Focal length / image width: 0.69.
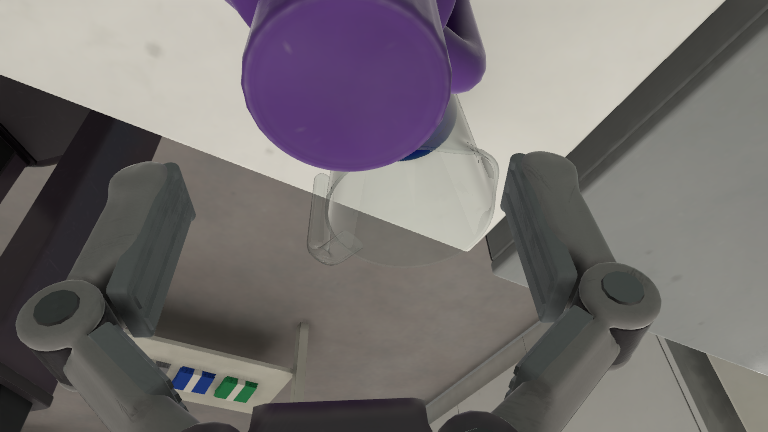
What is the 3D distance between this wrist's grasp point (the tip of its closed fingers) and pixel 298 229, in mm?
1723

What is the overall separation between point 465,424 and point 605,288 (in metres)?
0.034

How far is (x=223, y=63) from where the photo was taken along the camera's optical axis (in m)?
0.448

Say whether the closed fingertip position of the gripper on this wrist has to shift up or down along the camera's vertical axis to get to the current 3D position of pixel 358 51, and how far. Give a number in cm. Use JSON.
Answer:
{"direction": "up", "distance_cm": 3.4}

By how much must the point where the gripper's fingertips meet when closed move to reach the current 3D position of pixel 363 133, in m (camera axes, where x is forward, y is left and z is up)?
(0.033, -0.002, 0.016)

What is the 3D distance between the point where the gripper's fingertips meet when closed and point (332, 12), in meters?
0.042

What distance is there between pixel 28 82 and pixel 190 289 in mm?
1679

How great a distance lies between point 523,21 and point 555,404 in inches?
16.09

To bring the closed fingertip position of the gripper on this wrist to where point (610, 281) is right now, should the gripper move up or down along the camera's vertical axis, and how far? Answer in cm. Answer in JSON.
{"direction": "down", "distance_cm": 1.9}

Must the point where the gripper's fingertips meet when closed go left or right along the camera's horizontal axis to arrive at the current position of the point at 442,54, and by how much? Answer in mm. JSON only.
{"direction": "right", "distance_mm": 23}

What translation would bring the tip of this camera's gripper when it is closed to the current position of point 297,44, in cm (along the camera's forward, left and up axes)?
(1.4, 1.3, 3.5)

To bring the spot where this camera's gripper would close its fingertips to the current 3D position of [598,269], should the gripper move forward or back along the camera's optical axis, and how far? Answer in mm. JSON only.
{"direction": "back", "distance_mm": 29}

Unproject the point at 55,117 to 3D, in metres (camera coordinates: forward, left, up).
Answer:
(1.153, 0.709, 0.213)

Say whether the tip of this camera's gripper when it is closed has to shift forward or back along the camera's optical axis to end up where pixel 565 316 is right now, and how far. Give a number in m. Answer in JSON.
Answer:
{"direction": "back", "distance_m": 0.034}

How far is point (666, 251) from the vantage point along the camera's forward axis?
0.644 meters

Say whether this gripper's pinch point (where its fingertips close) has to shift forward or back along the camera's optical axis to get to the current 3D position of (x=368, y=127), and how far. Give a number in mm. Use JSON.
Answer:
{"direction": "forward", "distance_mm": 32}

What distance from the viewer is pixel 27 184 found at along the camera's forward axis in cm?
163.2

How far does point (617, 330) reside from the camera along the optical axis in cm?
8.6

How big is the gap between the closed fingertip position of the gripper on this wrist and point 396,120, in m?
0.038

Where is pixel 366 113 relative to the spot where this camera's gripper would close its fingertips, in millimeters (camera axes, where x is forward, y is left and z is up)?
(29, -3, 21)
